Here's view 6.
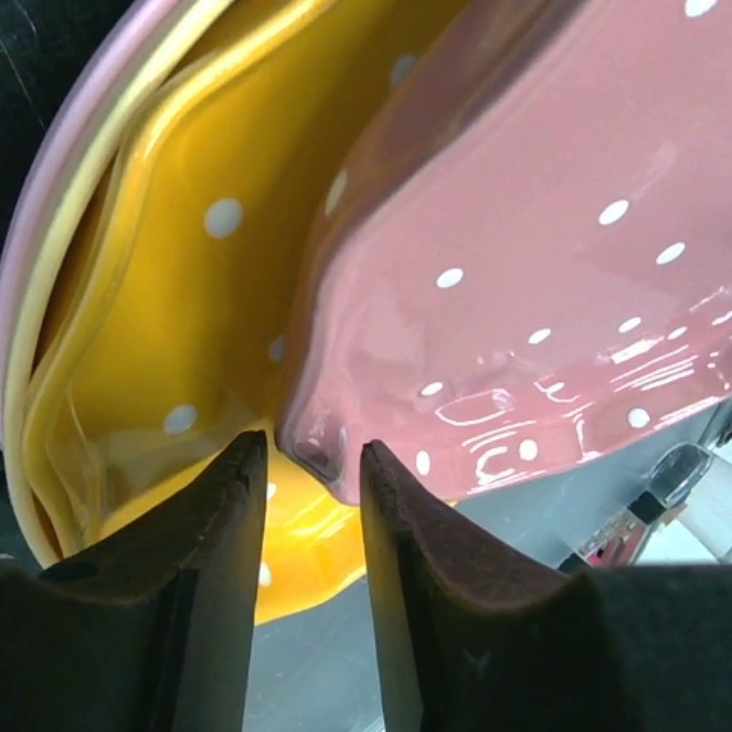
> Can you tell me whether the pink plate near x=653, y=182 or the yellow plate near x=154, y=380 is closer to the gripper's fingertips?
yellow plate
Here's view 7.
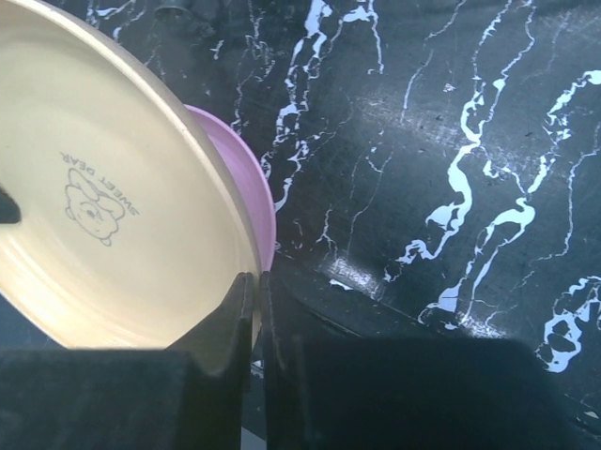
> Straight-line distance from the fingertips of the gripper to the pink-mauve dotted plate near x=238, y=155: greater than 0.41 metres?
no
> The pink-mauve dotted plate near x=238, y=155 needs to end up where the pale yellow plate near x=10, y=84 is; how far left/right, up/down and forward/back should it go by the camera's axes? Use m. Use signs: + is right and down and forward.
(-0.087, -0.004, -0.145)
